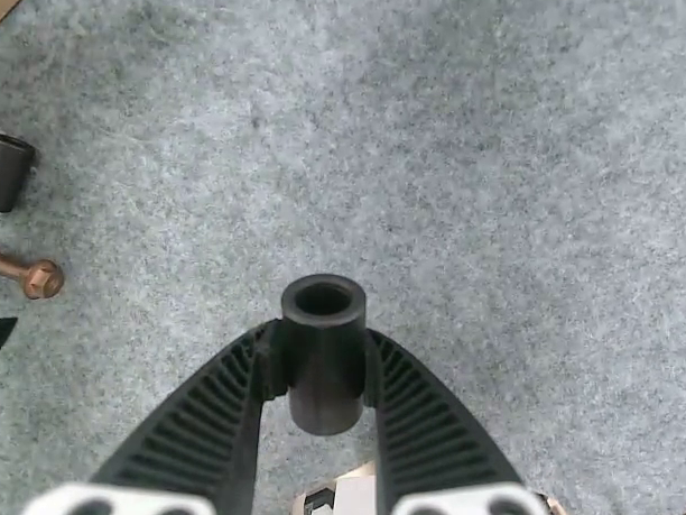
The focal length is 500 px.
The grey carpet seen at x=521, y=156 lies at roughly 23.8 centimetres from the camera.
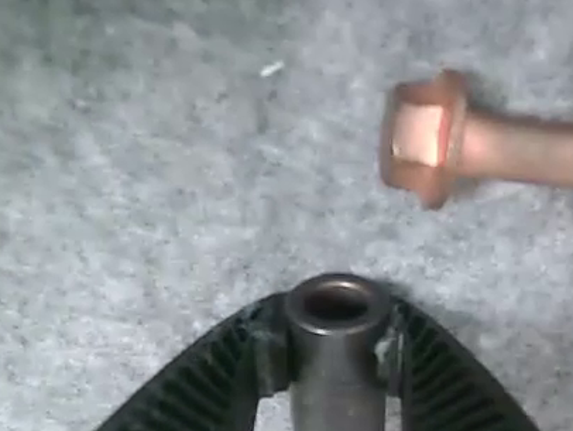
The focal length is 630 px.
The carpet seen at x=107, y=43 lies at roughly 10.4 centimetres from the camera.
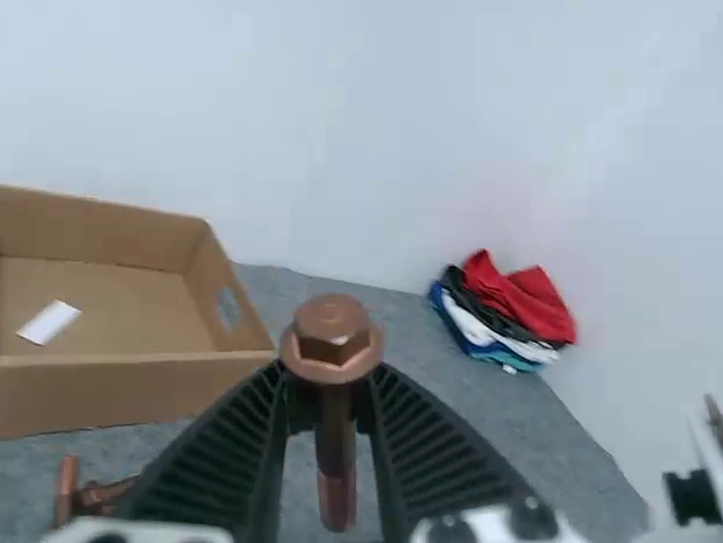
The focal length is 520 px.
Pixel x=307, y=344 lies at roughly 10.8 centimetres from the camera.
